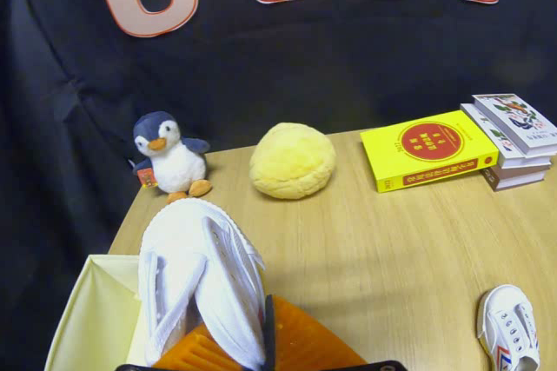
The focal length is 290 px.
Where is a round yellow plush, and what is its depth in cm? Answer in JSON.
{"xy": [292, 160], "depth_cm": 48.1}
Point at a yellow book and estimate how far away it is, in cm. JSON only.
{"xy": [427, 149], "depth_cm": 47.8}
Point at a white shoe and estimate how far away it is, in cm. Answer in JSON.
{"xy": [201, 274], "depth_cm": 11.9}
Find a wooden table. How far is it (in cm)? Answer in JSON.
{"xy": [387, 257], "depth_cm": 39.3}
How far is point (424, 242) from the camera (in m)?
0.391
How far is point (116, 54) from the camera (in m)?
0.688
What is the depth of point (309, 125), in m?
0.754
